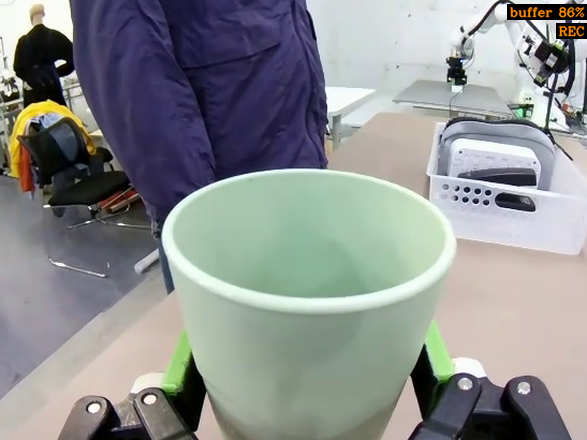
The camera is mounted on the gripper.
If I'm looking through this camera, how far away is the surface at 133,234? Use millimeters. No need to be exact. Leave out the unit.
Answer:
2523
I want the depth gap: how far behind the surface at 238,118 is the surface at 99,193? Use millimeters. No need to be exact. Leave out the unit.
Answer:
1480
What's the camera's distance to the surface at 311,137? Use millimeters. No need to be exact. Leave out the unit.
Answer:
611
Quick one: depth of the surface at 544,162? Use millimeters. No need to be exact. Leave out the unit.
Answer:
508
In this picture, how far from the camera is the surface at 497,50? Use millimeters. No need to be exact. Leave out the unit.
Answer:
2719
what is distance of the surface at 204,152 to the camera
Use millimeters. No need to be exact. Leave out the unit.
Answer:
479
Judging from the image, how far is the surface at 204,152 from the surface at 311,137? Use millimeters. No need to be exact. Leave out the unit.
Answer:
199
